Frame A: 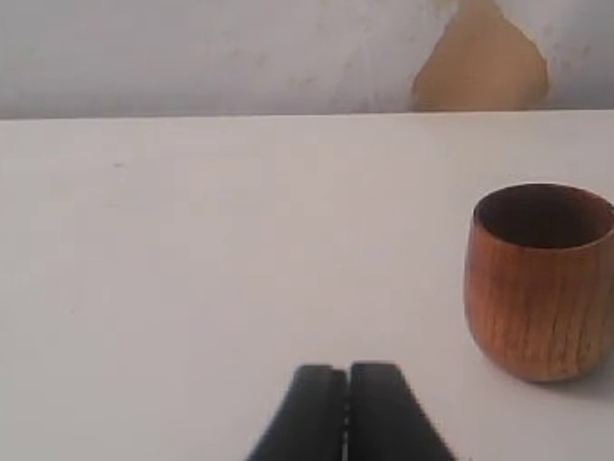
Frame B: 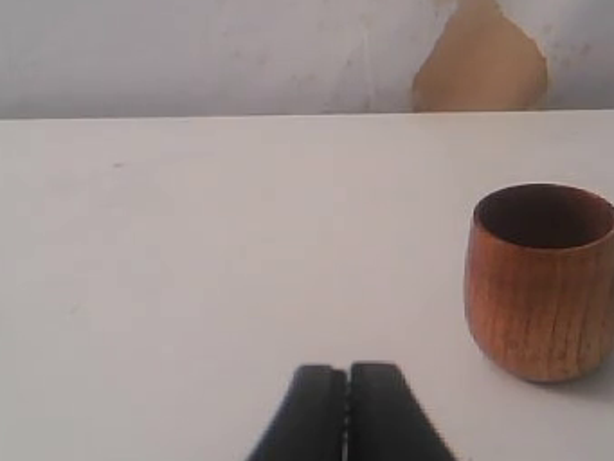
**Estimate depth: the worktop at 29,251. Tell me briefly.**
Depth: 551 millimeters.

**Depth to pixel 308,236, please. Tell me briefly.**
545 millimeters, roughly.

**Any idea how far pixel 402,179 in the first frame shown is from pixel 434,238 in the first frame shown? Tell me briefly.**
About 82 millimeters apart.

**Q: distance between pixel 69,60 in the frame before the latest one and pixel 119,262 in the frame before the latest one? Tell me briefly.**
Around 259 millimeters.

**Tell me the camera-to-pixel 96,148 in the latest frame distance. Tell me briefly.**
Approximately 674 millimeters.

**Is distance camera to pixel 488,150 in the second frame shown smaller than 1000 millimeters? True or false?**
true

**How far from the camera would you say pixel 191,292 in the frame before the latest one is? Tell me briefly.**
About 504 millimeters.

